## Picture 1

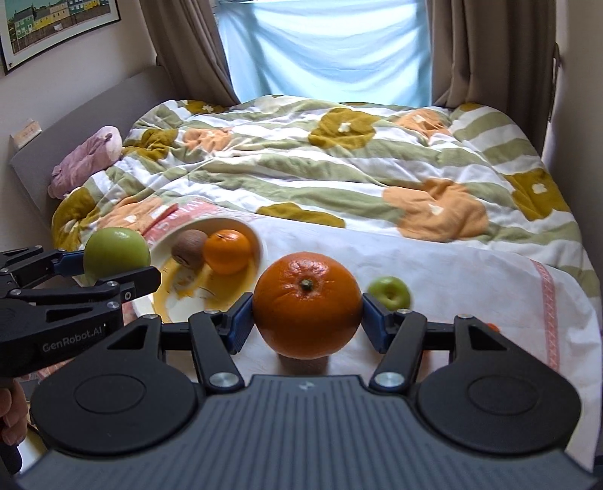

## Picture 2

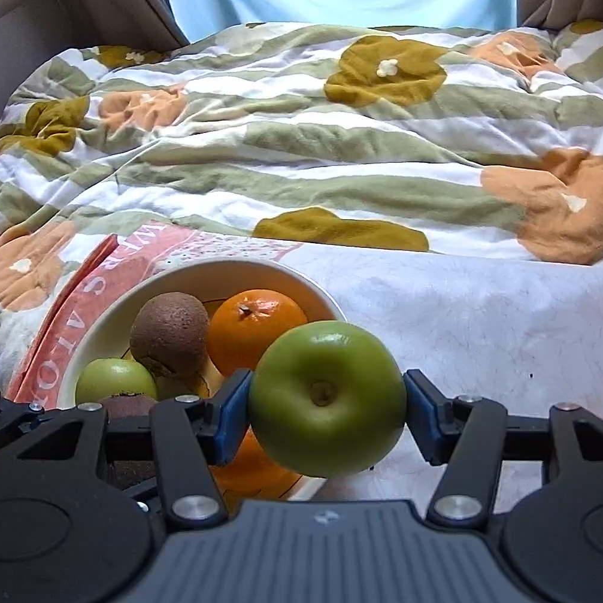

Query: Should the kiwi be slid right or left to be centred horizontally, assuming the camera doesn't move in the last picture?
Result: Right.
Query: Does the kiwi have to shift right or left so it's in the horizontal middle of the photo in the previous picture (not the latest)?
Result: Right.
